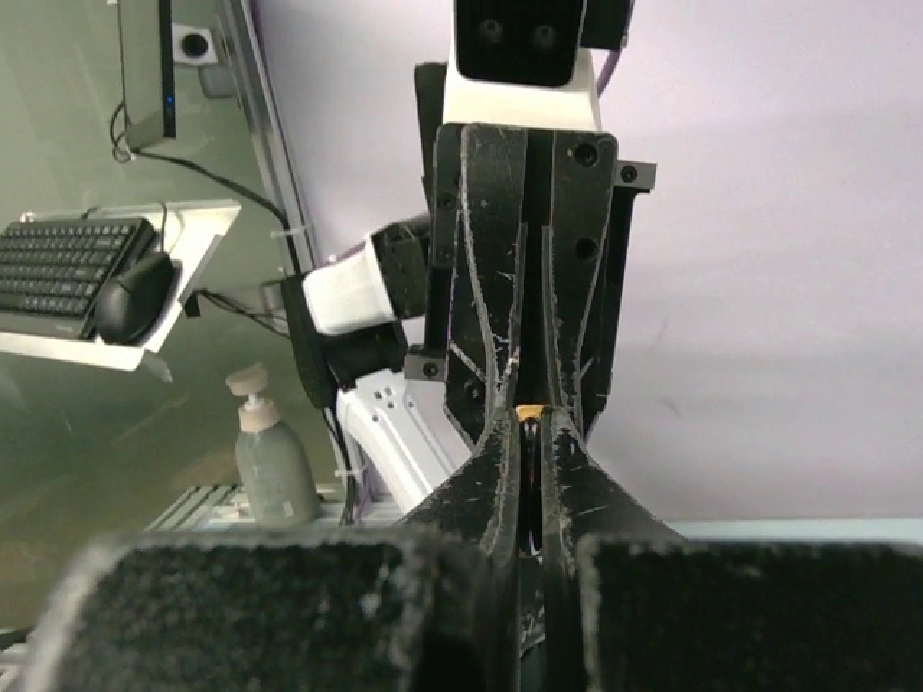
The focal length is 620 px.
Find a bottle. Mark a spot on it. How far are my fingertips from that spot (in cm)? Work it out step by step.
Where the fingertips would meet: at (532, 420), depth ~ 14.9 cm
Bottle: at (271, 460), depth ~ 76.4 cm
Forward = object depth - fingertip depth = 76.4 - 14.9 = 61.5 cm
Right of the fingertips ~ -32.4 cm
Down from the fingertips ~ 12.1 cm
Total distance = sqrt(forward**2 + right**2 + down**2) = sqrt(61.5**2 + (-32.4)**2 + 12.1**2) = 70.6 cm
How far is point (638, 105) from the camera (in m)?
0.633
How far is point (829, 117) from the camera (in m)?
0.614
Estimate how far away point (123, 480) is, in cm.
172.7
